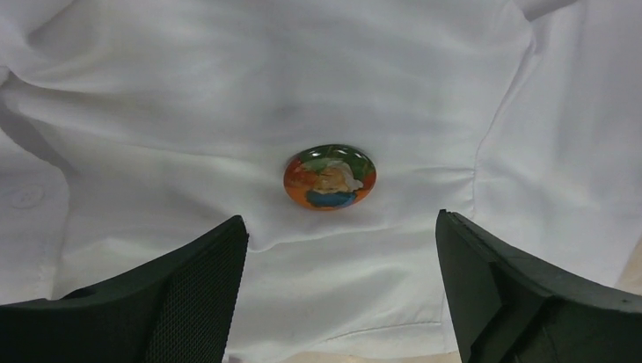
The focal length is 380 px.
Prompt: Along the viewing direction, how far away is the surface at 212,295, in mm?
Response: 110 mm

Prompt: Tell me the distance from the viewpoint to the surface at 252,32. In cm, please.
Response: 16.0 cm

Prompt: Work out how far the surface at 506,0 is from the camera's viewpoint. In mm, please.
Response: 176 mm

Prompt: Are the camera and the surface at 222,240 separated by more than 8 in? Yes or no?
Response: no

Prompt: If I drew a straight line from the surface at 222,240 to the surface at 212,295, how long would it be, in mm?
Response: 16 mm

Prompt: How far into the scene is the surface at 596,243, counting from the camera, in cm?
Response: 22.8 cm

